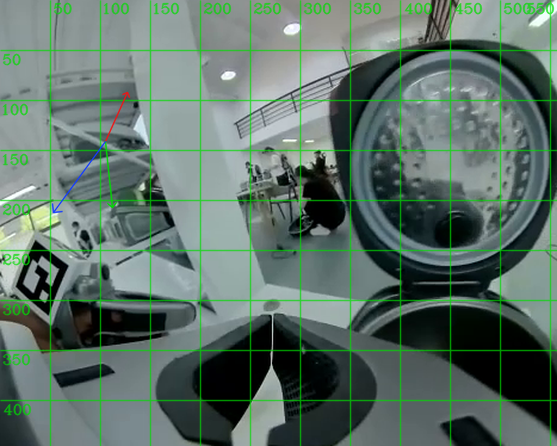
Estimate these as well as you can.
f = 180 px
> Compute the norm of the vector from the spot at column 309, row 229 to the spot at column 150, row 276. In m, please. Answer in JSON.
{"result_m": 1.87}
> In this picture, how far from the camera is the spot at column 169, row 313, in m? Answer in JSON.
{"result_m": 0.15}
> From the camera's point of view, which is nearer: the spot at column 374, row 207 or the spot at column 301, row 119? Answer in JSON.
{"result": "spot at column 374, row 207"}
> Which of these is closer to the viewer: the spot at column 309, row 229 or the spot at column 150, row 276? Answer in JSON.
{"result": "spot at column 150, row 276"}
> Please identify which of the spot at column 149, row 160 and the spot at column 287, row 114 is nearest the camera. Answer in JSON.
{"result": "spot at column 149, row 160"}
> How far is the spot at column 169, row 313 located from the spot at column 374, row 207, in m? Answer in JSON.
{"result_m": 0.25}
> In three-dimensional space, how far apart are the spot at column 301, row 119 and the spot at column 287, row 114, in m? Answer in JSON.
{"result_m": 0.51}
